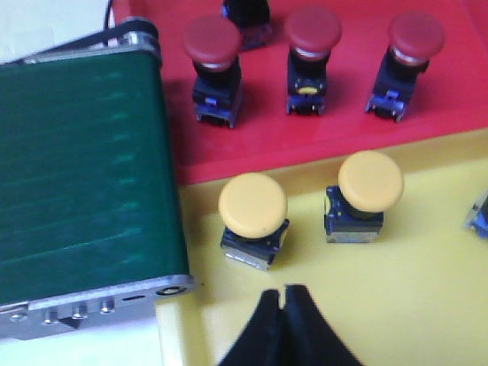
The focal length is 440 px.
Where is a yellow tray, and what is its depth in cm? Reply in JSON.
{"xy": [455, 319], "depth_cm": 29.7}
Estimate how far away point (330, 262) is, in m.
0.31
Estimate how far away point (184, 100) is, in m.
0.35
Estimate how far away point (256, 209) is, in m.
0.24
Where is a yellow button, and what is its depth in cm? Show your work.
Pixel: (252, 201)
Edges: (219, 205), (286, 205)
Span in the image = 286 - 219 = 67 px
Actual span: about 3.7 cm
Depth = focal length * actual span / span in the image = 440 * 3.7 / 67 = 24.3 cm
